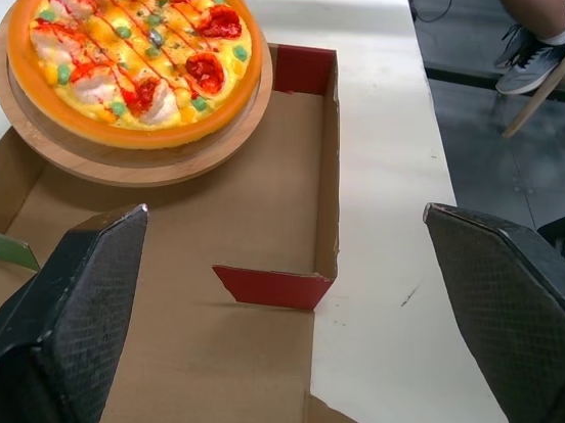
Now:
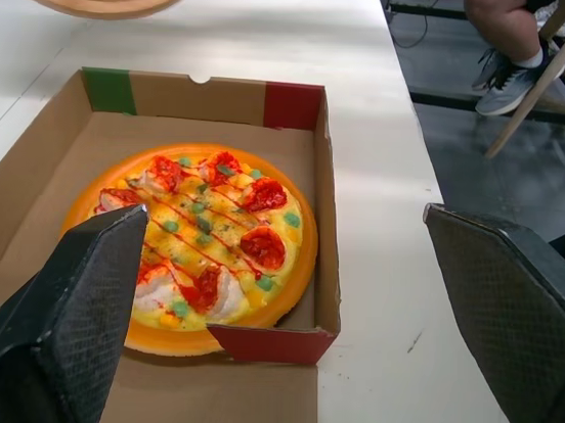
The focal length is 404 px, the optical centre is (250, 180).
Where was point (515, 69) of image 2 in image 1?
[540, 47]
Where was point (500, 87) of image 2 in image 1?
[522, 65]
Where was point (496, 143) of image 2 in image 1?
[515, 123]
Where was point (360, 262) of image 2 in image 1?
[361, 221]
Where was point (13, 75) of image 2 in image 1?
hidden
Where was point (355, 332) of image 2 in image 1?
[352, 284]
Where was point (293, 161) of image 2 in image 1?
[302, 125]
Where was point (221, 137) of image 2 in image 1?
hidden
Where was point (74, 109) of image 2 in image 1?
hidden
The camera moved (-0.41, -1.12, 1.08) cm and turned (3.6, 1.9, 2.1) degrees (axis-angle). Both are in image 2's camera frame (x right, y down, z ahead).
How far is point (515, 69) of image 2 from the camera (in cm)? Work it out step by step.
Same point in image 1: (540, 47)
Lens distortion: too large to triangulate
Depth by eye ≈ 115.6 cm
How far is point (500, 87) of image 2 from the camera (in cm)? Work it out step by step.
Same point in image 1: (522, 65)
Lens distortion: too large to triangulate
Depth by eye ≈ 120.6 cm
